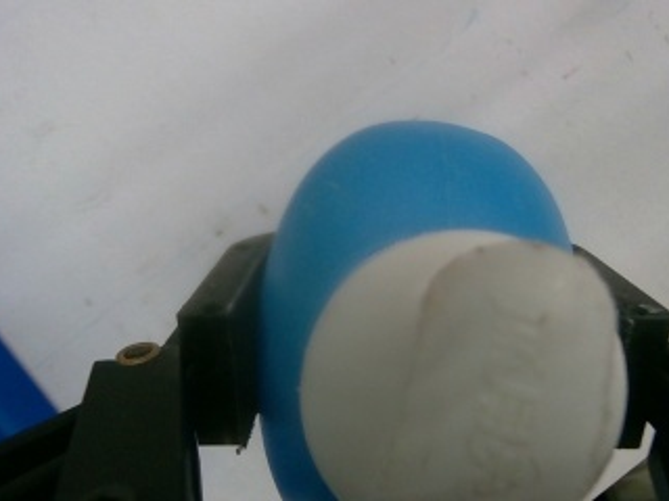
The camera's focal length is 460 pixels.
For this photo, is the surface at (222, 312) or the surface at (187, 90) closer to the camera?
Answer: surface at (222, 312)
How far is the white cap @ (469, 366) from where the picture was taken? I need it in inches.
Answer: 2.2
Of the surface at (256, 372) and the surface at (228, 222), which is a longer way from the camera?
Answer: surface at (228, 222)
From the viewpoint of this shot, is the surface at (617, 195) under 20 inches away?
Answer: yep
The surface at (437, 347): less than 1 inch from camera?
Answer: nope
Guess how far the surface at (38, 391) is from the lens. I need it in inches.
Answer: 11.6
